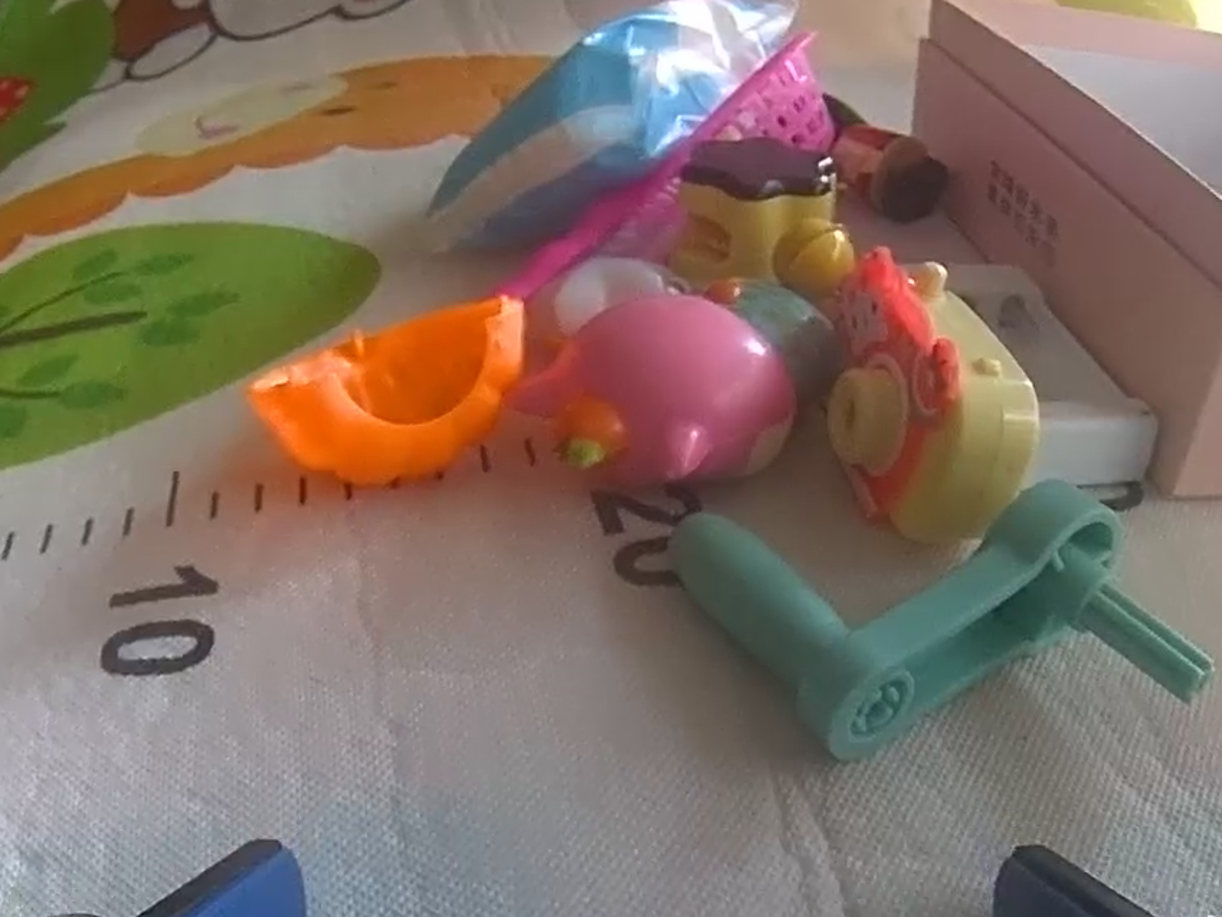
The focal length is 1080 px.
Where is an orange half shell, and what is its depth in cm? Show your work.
Position in the image: (397, 386)
Edge pixels: (274, 440), (524, 366)
Apparent size = √((524 - 274)² + (440 - 366)²) = 261 px
True size ≈ 5.3 cm
Distance = focal length · true size / apparent size = 1080 · 5.3 / 261 = 21.9 cm
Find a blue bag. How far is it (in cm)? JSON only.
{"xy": [628, 113], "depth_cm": 25.6}
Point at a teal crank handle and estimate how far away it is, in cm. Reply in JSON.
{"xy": [931, 632], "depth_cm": 16.6}
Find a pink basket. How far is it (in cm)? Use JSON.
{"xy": [760, 98], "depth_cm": 27.0}
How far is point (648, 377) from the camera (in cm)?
20.4
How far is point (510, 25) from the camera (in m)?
0.527
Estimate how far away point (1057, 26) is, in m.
0.337
